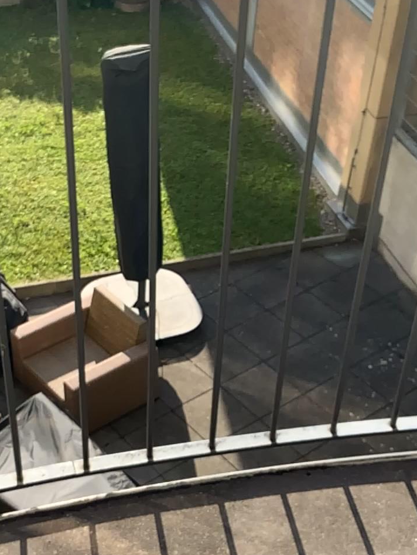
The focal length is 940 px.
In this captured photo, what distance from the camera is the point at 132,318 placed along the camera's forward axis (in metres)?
1.62

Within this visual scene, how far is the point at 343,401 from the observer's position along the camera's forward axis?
70.6 inches

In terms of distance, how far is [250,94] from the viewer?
142 centimetres

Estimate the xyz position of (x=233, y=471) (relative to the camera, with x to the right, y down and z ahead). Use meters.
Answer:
(0.05, 0.38, 1.84)

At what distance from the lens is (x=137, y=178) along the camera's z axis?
1.46 meters

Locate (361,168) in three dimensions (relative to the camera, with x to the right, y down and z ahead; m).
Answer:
(0.24, -0.17, 1.52)

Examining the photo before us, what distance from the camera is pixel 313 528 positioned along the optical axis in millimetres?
1759

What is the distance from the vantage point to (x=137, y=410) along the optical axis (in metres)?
1.77

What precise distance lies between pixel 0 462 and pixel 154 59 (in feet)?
2.65

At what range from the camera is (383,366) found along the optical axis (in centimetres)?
175

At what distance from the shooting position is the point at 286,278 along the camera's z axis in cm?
170

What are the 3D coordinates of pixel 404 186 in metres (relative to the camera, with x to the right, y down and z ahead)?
(0.33, -0.15, 1.60)

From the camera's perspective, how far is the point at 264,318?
5.63 ft
